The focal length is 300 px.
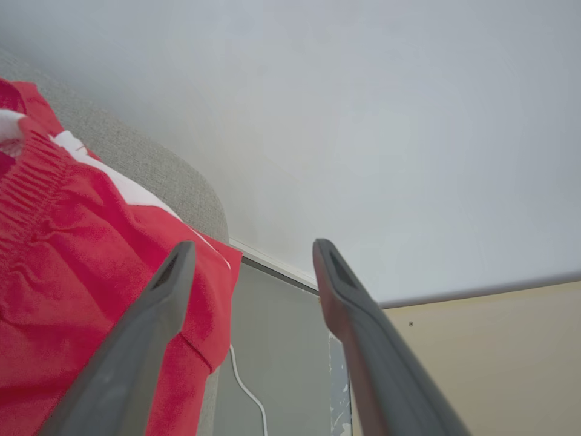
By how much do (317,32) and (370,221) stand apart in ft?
1.078

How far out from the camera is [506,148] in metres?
0.417

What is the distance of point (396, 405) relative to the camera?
57mm

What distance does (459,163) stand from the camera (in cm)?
44.3

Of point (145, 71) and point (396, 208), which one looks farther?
point (396, 208)

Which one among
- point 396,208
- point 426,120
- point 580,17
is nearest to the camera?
point 580,17

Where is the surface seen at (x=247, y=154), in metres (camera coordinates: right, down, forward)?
(-0.064, -0.094, 0.441)

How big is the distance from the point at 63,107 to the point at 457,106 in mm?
404

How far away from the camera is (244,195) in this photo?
0.506 metres

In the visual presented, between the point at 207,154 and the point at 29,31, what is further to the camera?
the point at 207,154

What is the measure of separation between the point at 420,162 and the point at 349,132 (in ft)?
0.387

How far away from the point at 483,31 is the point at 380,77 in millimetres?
99

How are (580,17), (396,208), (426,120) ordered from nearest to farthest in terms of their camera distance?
(580,17), (426,120), (396,208)

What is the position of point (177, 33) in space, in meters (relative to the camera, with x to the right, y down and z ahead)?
(-0.119, -0.194, 0.311)

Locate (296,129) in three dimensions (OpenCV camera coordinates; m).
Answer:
(0.007, -0.118, 0.408)

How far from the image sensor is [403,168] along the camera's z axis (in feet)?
1.486

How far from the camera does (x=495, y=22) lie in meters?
0.299

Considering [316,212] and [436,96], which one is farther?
[316,212]

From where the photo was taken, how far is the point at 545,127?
1.279ft

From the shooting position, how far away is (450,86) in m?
0.354

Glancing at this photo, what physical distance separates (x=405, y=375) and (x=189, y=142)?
42.2 cm

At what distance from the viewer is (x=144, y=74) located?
1.127 feet

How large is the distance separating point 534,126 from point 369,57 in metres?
0.231
